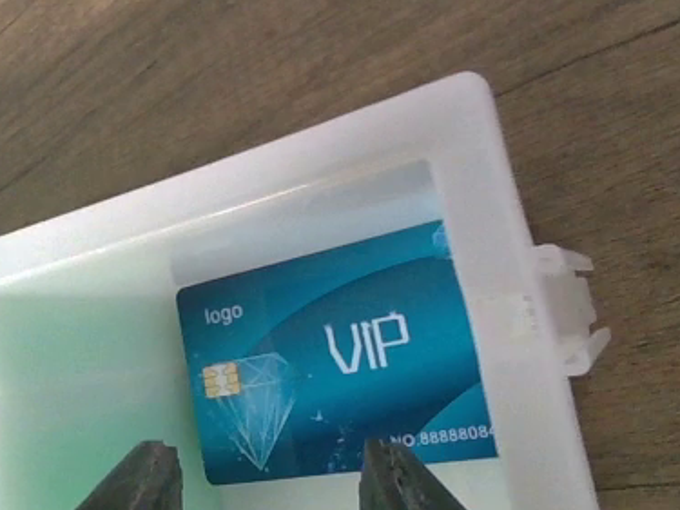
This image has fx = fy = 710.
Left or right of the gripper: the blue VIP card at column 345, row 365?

Right

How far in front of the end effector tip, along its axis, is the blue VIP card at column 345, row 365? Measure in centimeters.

7.0 centimeters

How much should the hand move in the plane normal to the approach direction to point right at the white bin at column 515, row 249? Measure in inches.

1.3 inches right, then 1.1 inches up

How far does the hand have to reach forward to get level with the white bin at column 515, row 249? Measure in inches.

0.6 inches

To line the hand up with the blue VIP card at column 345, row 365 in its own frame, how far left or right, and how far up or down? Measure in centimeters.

1.8 centimeters right, then 3.1 centimeters down

